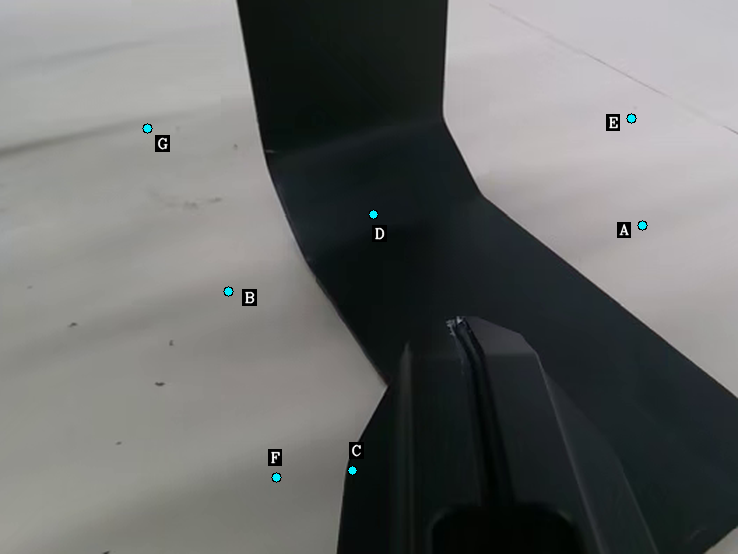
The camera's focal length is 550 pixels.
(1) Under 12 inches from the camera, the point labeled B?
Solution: Yep
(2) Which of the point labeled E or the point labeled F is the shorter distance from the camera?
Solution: The point labeled F
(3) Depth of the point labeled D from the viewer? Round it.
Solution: Approximately 6 inches
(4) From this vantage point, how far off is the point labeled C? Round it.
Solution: Approximately 3 inches
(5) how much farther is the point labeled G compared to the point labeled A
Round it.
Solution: Approximately 2 inches
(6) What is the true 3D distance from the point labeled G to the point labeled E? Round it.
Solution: Approximately 7 inches
